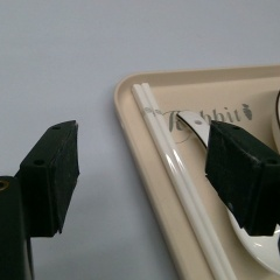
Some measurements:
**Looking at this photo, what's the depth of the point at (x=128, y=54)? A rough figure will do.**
10 inches

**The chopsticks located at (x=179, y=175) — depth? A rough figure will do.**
7 inches

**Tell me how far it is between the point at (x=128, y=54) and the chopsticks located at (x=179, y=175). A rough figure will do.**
5 inches

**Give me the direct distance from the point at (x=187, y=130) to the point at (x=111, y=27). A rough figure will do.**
6 inches

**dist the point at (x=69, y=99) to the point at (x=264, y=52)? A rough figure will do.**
10 inches

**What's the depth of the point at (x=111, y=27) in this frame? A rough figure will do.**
11 inches

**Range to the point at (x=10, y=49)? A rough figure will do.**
8 inches

